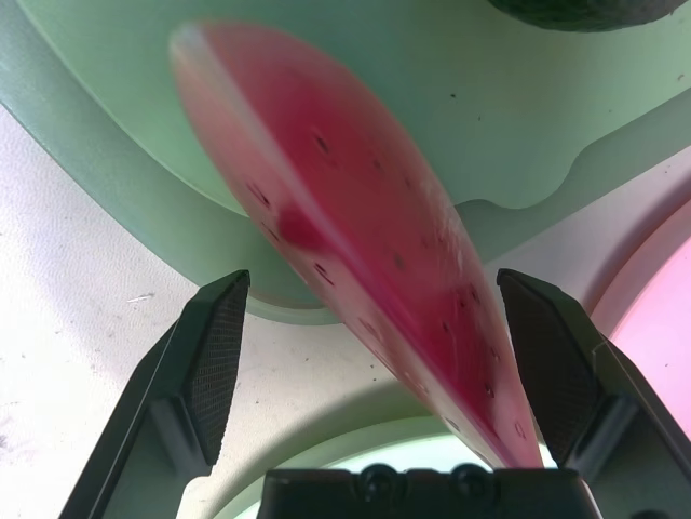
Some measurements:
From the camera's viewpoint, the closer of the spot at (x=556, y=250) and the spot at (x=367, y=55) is the spot at (x=367, y=55).
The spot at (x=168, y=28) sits four inches from the camera.
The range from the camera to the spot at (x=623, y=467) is three inches.
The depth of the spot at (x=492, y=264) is six inches.
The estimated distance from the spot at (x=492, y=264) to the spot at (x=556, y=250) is one inch.
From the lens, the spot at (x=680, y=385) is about seven inches away.
